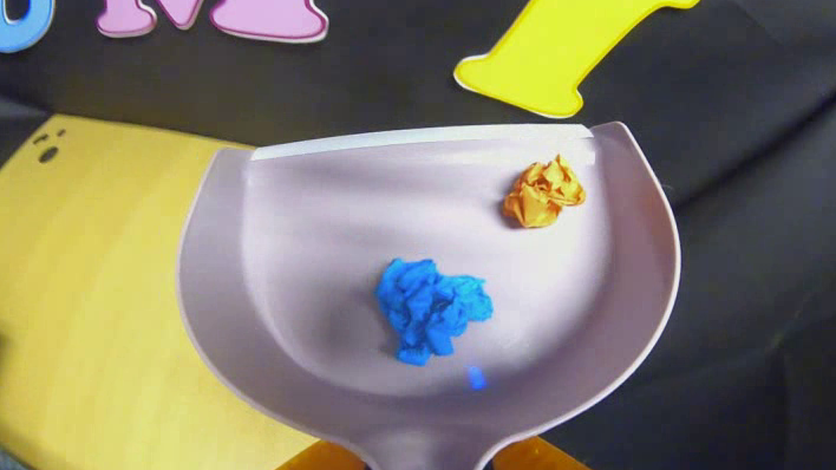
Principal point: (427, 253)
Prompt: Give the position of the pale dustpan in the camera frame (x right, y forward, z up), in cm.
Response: -5.5, 16.5, 1.1

